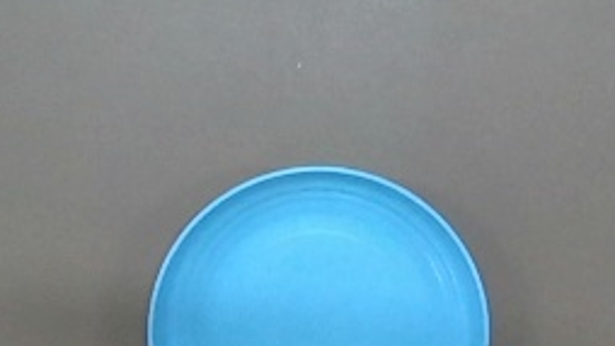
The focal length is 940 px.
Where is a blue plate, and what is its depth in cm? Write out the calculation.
Pixel: (320, 310)
Edges: (148, 332), (487, 332)
Size in the image = 487 − 148 = 339 px
Physical size ≈ 19.7 cm
Distance from the camera = focal length × physical size ÷ size in the image = 940 × 19.7 ÷ 339 = 54.6 cm
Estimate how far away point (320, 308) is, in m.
0.562
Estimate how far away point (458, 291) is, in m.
0.553
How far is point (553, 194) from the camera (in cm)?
56.0
